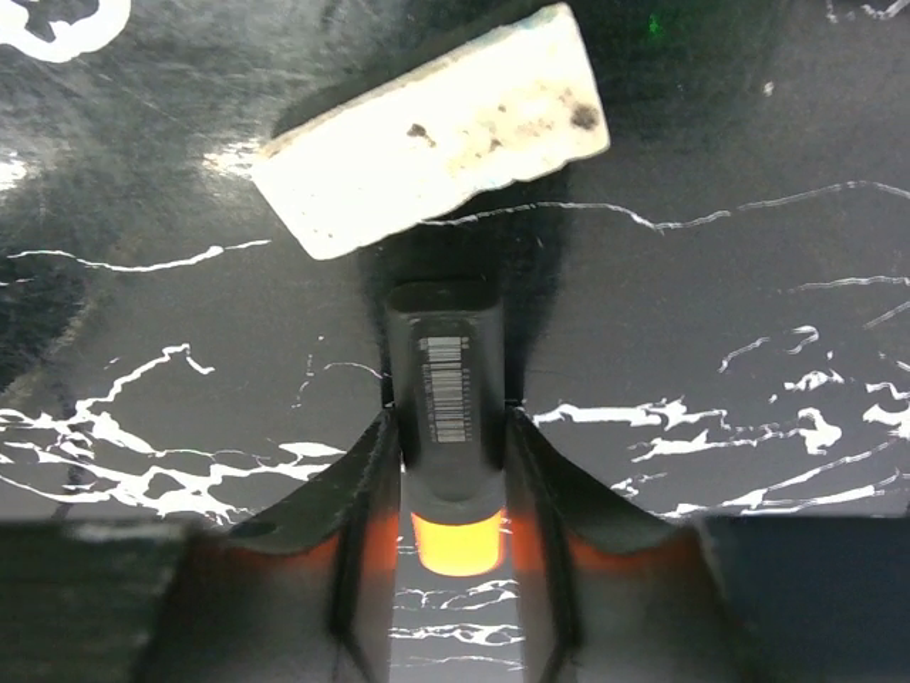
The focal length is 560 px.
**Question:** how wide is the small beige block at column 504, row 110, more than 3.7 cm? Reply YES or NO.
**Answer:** NO.

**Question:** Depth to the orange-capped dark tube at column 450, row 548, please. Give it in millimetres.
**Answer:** 152 mm.

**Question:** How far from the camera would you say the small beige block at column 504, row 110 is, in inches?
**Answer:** 3.2 in.

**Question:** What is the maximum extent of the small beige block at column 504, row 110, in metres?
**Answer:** 0.054 m.

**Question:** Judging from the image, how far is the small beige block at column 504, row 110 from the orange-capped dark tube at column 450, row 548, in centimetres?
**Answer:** 11.5 cm.

